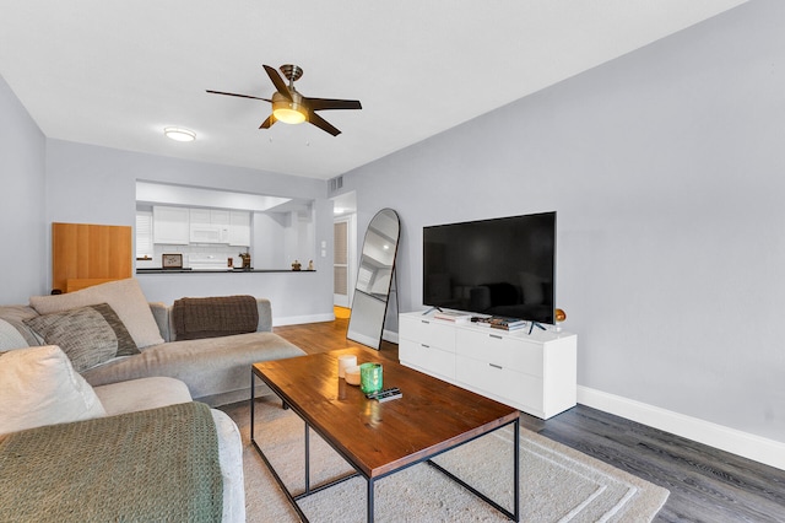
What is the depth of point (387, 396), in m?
1.641
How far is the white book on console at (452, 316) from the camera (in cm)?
341.4
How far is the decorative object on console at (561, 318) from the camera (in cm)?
267.8
